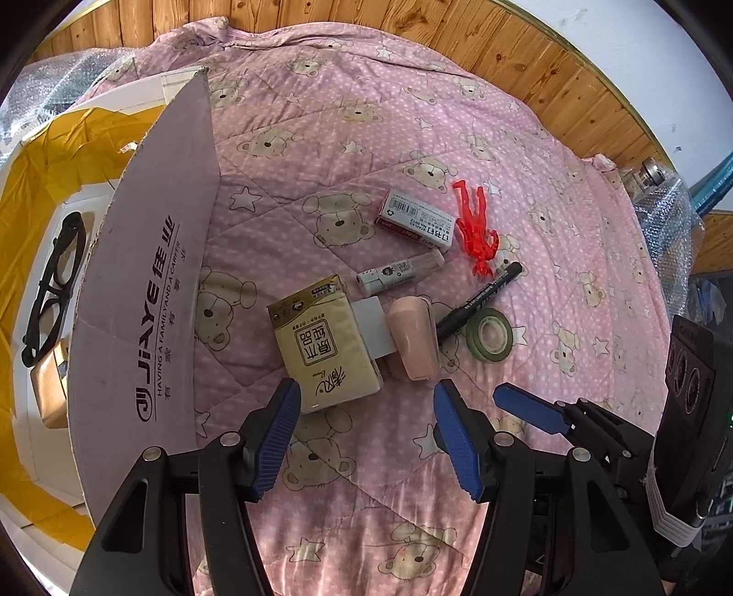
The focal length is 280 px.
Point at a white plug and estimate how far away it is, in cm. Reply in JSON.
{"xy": [376, 328], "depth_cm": 19.2}
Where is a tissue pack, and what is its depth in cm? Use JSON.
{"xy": [320, 339], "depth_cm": 16.3}
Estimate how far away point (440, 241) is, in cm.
23.5
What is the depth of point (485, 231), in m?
0.261
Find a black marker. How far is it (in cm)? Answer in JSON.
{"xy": [481, 298], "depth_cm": 23.1}
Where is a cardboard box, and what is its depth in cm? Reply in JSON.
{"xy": [151, 284], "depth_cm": 10.7}
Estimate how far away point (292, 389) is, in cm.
10.9
